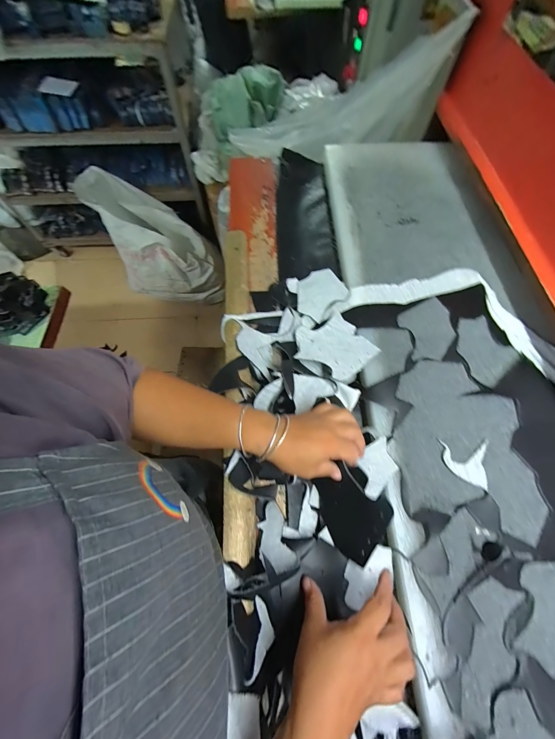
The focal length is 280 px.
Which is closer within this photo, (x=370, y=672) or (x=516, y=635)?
(x=370, y=672)

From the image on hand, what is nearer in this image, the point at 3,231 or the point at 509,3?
the point at 509,3

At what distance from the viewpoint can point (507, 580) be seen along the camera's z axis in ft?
1.159

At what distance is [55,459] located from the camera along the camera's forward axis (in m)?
0.173

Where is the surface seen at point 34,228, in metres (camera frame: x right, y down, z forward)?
(-1.362, -0.790, 1.556)

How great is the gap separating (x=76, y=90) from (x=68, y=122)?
0.460ft

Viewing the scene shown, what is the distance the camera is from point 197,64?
123.7 cm

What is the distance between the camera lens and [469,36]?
57.1cm

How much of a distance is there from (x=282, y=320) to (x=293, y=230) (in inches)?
10.22

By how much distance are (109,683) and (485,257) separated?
784 mm

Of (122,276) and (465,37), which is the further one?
(122,276)

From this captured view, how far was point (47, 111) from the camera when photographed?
1.076m

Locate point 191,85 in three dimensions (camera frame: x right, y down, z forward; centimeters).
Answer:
(-42.9, -142.0, 138.8)

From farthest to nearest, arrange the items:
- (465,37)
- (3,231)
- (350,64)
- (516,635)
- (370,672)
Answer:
(3,231), (350,64), (465,37), (516,635), (370,672)

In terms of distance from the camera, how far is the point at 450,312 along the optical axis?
1.681ft

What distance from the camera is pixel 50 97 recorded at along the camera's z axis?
103.5 centimetres

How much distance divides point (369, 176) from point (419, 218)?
0.166 metres

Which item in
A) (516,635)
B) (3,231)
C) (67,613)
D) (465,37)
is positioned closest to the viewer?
(67,613)

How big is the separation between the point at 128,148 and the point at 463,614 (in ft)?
6.087

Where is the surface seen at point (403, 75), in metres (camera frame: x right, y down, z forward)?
(0.286, -0.668, 0.631)

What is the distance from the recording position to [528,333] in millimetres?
489

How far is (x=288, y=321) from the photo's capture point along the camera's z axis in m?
0.519

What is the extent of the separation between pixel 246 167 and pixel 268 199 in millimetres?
133
